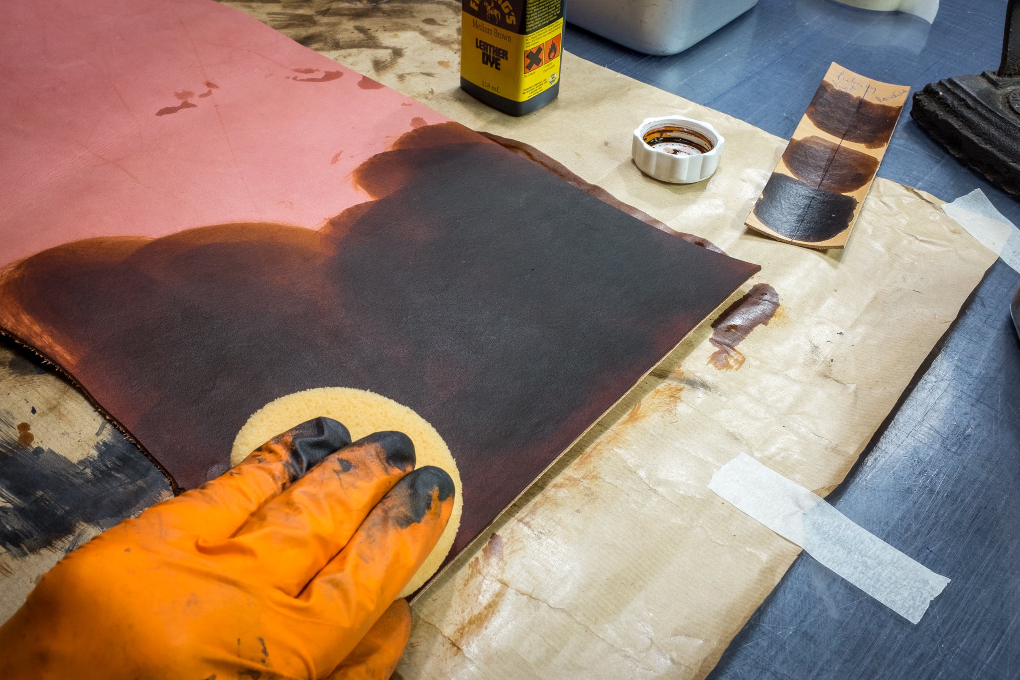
range to the dye swatch on strip at pixel <830, 161>: 48.2 centimeters.
the masking tape strip at pixel <828, 535> z-depth: 34.1 centimeters.
the round sponge at pixel <359, 426> distance to camera: 34.4 centimeters.
